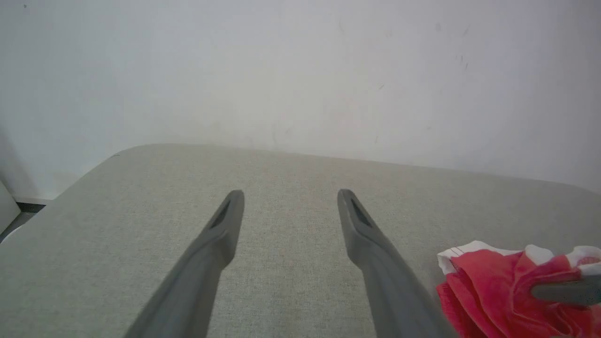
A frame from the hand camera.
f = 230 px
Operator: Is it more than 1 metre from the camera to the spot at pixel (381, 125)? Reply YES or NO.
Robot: NO
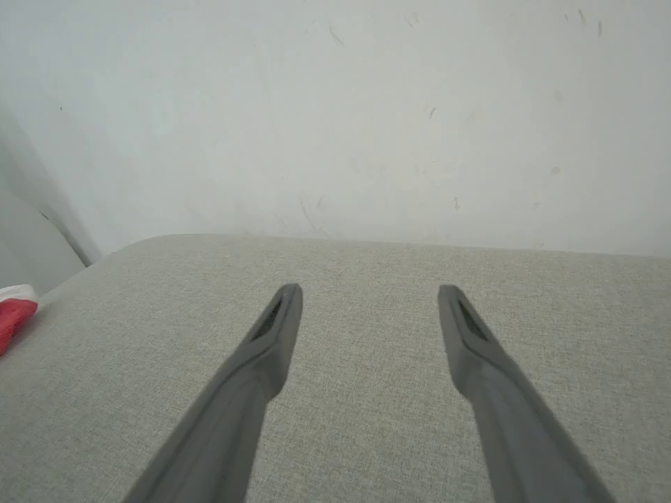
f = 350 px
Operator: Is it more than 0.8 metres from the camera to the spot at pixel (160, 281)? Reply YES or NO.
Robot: NO
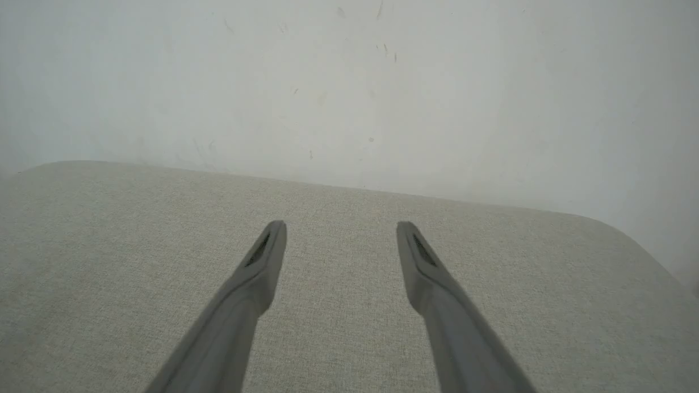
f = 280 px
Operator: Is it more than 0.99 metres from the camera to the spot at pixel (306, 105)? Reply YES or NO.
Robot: NO
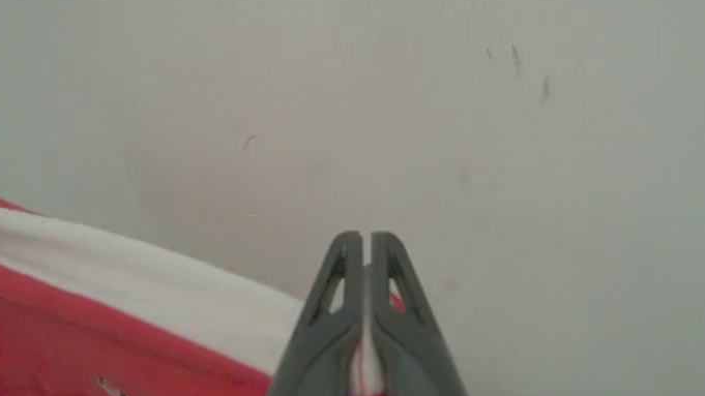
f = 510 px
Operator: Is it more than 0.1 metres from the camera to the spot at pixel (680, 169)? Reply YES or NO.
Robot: YES
